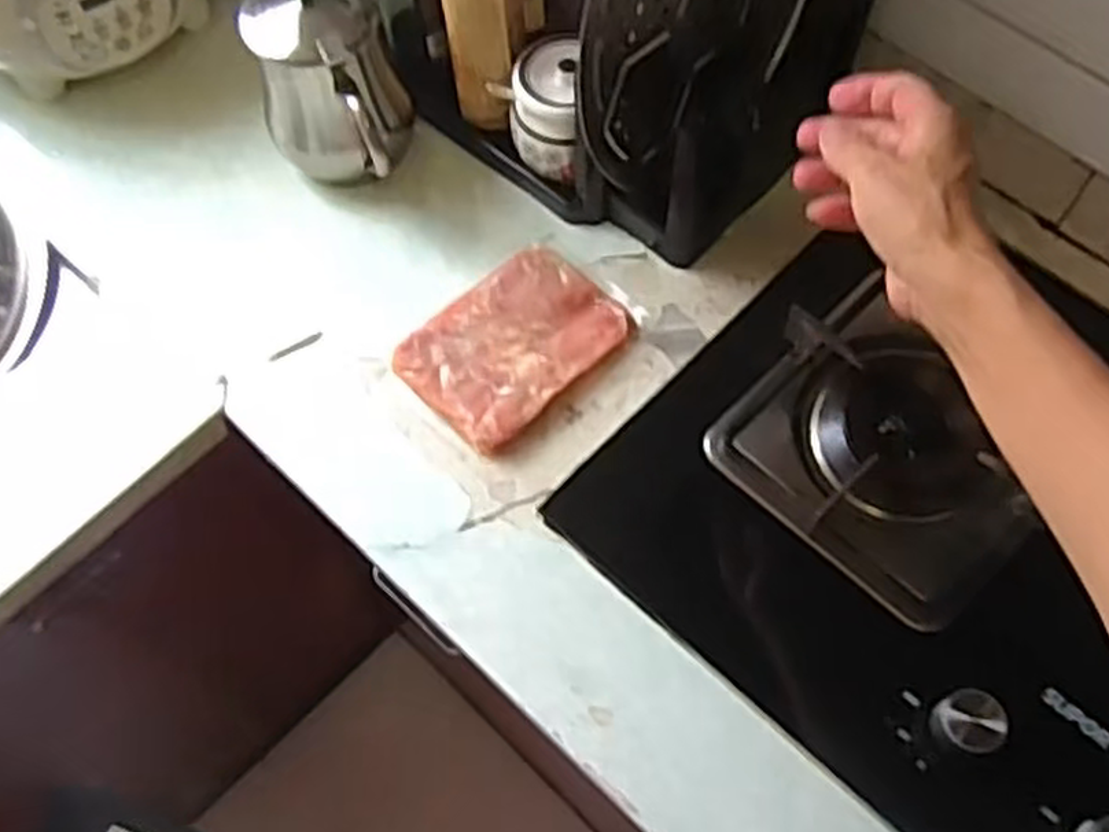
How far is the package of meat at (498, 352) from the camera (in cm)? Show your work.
Opposite edges: (434, 413), (588, 277)
True size ≈ 15.9 cm
Size in pixels = √((588 - 434)² + (413 - 277)²) = 205 px
Focal length ≈ 970 px
Distance = focal length × true size / size in pixels = 970 × 15.9 / 205 = 75.2 cm
